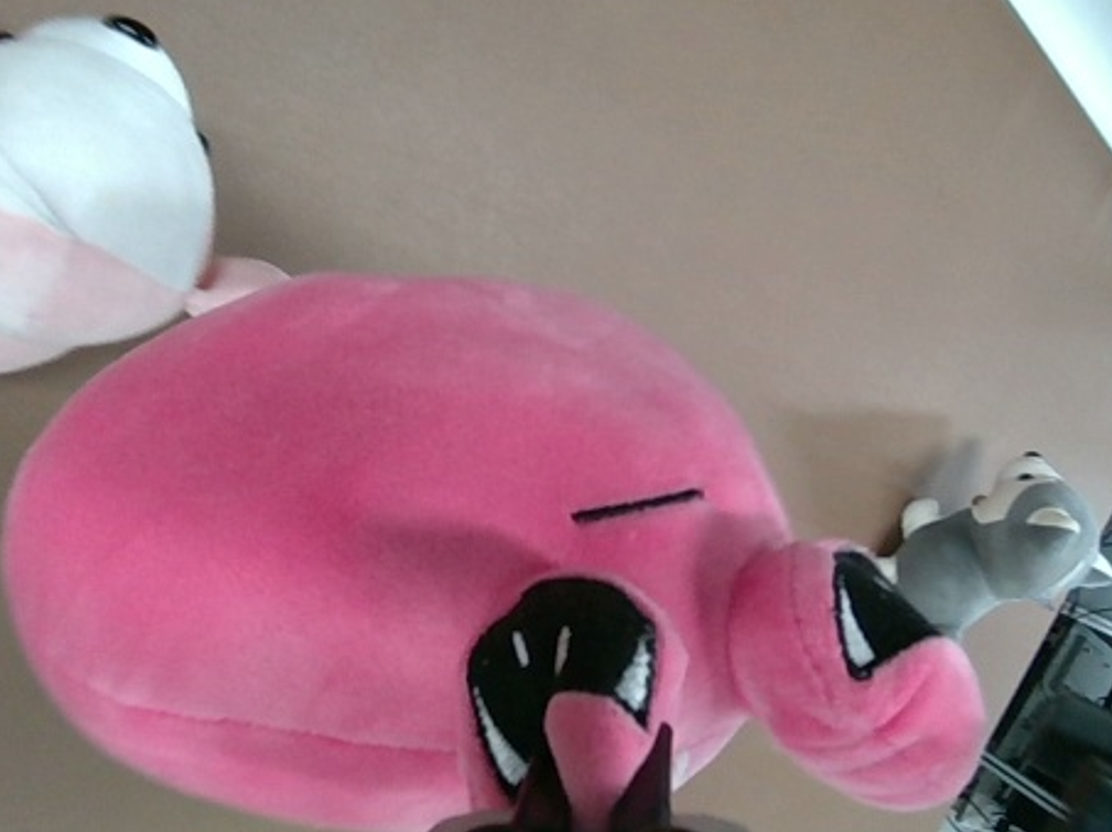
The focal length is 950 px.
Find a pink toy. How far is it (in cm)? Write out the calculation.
Pixel: (369, 538)
Edge pixels: (70, 403), (941, 800)
Apparent size = sqrt((941 - 70)^2 + (800 - 403)^2) = 957 px
True size: about 19.2 cm
Distance from the camera = focal length * true size / apparent size = 950 * 19.2 / 957 = 19.1 cm
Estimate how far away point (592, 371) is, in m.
0.208
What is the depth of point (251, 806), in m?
0.183
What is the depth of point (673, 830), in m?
0.121
